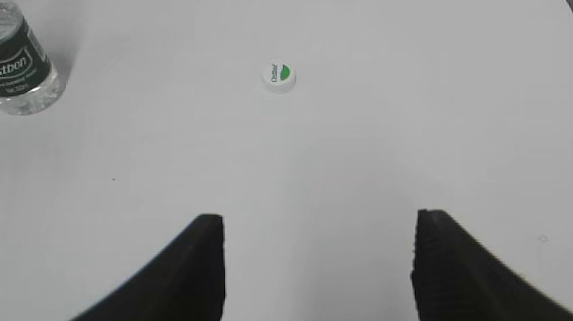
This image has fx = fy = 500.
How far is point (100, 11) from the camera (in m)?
0.538
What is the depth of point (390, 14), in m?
0.544
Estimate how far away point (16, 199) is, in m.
0.393
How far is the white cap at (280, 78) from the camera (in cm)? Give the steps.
Actual size ≈ 3.2 cm
Opposite edges: (267, 65), (290, 88)
Size in pixels = √((290 − 267)² + (88 − 65)²) = 33 px
Depth = focal length × actual size ÷ size in pixels = 500 × 3.2 ÷ 33 = 48.5 cm
